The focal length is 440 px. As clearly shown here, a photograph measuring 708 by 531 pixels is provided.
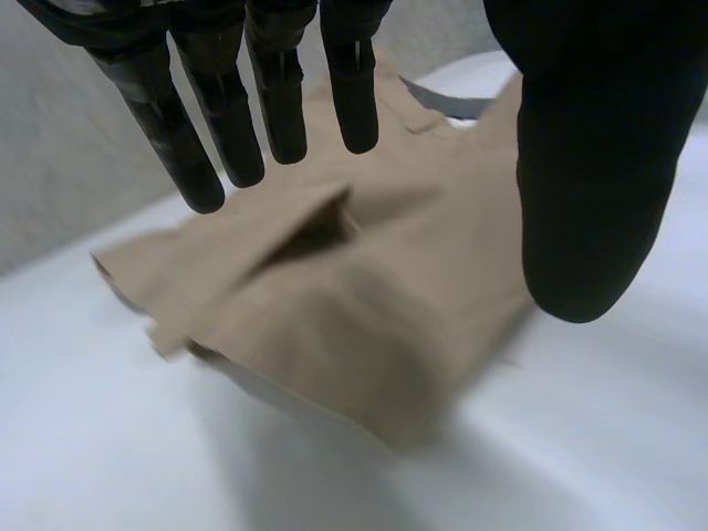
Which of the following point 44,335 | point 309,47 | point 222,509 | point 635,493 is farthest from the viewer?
point 309,47

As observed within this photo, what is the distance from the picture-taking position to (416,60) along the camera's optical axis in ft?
2.619

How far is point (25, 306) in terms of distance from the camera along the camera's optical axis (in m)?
0.603

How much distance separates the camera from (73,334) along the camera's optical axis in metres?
0.518

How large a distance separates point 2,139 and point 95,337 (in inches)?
11.89

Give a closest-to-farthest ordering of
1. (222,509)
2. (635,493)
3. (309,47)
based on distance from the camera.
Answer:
(635,493)
(222,509)
(309,47)

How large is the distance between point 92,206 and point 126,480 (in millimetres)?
430

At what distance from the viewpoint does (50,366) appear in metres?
0.478

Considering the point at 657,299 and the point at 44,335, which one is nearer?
the point at 657,299

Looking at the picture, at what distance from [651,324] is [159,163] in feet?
2.097

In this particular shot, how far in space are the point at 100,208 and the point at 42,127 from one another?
0.123 m

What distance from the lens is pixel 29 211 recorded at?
0.587m

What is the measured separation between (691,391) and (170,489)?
358 mm

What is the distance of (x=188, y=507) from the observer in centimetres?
30.5

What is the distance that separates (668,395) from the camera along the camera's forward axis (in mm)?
265

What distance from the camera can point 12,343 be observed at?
537mm

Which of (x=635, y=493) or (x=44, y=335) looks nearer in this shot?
(x=635, y=493)

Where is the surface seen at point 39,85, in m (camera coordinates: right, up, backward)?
(-0.418, 0.243, -0.570)

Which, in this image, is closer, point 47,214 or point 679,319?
point 679,319

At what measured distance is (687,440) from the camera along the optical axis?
9.41 inches

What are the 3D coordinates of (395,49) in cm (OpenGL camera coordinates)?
(7.3, 39.6, -77.7)

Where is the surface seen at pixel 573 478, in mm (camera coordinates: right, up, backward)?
(124, -119, -244)

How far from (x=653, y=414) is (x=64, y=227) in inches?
27.56
